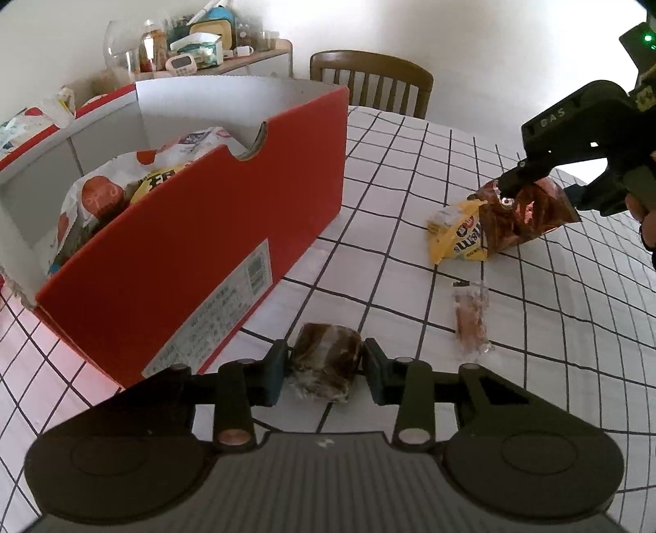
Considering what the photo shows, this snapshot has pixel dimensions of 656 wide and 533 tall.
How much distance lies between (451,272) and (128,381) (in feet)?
0.683

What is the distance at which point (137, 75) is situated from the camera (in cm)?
47.2

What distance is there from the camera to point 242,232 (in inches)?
5.50

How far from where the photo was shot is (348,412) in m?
0.144

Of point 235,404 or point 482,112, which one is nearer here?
point 235,404

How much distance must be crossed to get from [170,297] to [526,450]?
126 millimetres

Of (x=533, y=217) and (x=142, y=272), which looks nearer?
(x=142, y=272)

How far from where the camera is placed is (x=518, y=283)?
0.205 metres

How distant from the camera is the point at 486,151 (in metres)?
0.367

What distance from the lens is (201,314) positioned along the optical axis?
134 millimetres

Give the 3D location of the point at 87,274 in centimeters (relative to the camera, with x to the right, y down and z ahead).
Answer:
(-7.2, 0.0, 7.3)

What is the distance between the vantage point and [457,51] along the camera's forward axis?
2.387 feet

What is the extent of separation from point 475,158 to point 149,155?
1.198ft

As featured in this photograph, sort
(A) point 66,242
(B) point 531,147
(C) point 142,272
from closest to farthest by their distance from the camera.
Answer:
(C) point 142,272, (A) point 66,242, (B) point 531,147

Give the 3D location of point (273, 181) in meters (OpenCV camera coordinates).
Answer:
(-0.026, -0.045, 0.145)

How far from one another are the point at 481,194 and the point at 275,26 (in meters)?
1.083

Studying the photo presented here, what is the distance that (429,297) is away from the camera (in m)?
0.194

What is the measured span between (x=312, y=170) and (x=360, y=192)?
0.105 m

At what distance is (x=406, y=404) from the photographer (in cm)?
7.2

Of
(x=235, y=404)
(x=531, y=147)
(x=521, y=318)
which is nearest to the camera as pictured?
(x=235, y=404)

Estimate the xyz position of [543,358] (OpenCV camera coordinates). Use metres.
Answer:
(0.146, 0.057, 0.162)

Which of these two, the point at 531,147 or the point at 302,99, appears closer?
the point at 531,147

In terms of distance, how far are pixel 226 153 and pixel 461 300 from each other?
0.162m
